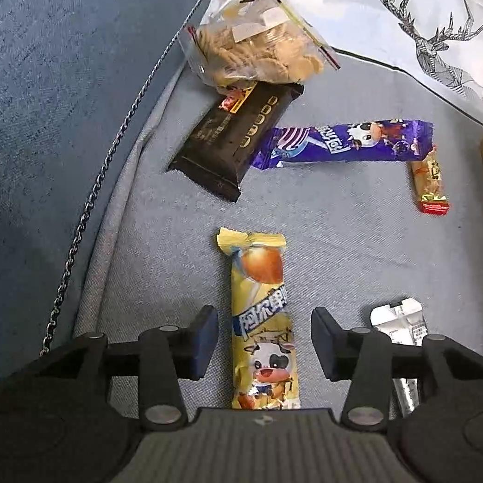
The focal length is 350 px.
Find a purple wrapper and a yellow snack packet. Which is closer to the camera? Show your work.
Purple wrapper: pixel (395, 140), depth: about 19.4 cm
Yellow snack packet: pixel (264, 353), depth: about 15.7 cm
Compare the depths: 15.7 < 19.4
Closer to the camera: yellow snack packet
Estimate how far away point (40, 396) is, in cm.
5.6
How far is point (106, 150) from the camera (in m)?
0.169
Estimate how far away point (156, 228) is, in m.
0.204
